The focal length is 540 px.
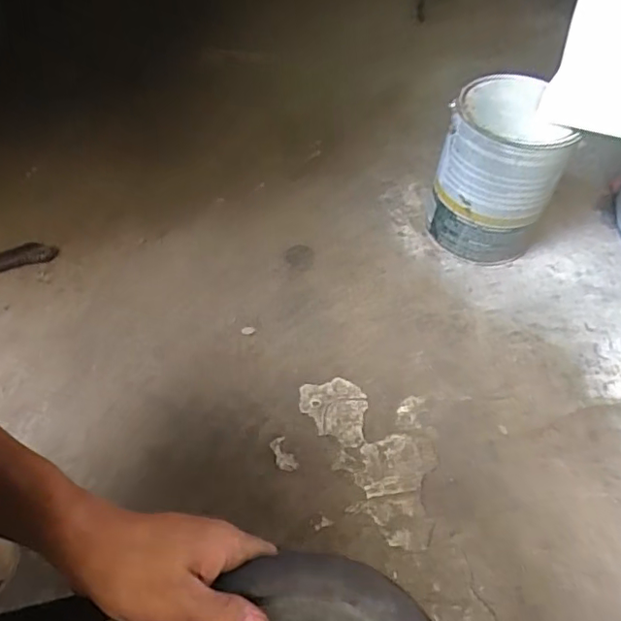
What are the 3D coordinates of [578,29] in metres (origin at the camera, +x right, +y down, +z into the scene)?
(0.336, -0.352, 0.676)

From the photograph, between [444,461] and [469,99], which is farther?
[469,99]

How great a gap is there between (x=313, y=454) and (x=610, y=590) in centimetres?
32.3

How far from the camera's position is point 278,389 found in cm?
66.1

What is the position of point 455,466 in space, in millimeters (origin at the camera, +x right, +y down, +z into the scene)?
(163, 175, 608)

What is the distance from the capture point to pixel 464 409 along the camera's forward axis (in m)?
0.653

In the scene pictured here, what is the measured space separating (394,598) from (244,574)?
83 millimetres

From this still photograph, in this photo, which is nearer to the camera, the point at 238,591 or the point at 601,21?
the point at 238,591

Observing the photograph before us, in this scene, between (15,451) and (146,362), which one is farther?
(146,362)

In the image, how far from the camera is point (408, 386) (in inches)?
26.28

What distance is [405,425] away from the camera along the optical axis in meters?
0.634

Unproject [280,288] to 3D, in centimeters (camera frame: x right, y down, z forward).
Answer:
(-4.3, -3.2, 78.1)

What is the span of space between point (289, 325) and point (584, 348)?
15.40 inches

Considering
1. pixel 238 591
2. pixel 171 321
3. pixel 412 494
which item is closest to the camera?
pixel 238 591

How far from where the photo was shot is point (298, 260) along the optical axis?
80.5 cm

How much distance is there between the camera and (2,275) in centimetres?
77.6

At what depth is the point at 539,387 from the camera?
67.0cm

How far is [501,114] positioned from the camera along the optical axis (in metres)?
0.745

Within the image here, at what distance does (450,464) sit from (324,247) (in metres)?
0.364

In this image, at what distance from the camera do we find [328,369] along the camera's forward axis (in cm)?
68.6

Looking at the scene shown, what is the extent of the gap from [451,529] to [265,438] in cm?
22.2

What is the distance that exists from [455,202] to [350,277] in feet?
0.593

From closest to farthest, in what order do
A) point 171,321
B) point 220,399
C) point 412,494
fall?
point 412,494 → point 220,399 → point 171,321
